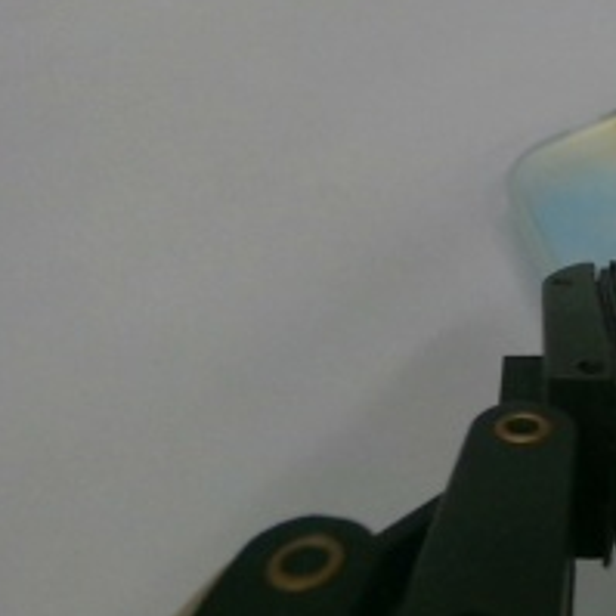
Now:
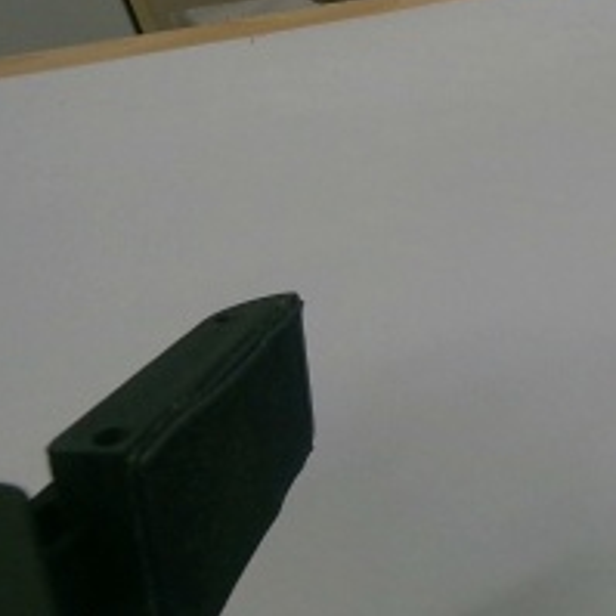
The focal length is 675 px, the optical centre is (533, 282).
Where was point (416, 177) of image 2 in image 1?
[178, 127]
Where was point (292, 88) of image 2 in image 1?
[22, 18]
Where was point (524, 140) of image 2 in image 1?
[309, 36]
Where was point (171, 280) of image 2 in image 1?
out of view
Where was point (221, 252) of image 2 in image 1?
out of view
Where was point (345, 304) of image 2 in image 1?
[98, 345]
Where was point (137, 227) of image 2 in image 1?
out of view
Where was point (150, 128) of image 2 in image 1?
out of view
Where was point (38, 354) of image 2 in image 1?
out of view
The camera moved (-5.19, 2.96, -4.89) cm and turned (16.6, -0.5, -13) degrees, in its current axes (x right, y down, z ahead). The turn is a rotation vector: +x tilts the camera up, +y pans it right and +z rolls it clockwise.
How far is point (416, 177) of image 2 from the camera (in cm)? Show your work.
Match in image 1: (178, 127)
Lens distortion: small
With the camera's turn undone = (178, 127) rotated by (-16.6, 0.5, 13) degrees = (220, 252)
Disparity in x = 220 - 416 = -196 px
Pixels from centre = 220 - 533 = -313 px
Depth = (focal length × move right - pixels from centre × move ahead) / disparity = (675 × (-5.19) - (-313) × (-4.89)) / (-196) = (-3503.25 - 1530.57) / (-196) = -5033.82 / (-196) = 25.7 cm
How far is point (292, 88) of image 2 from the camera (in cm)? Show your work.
Match in image 1: (22, 18)
Lens distortion: too large to triangulate
Estimated depth ≈ 31.5 cm
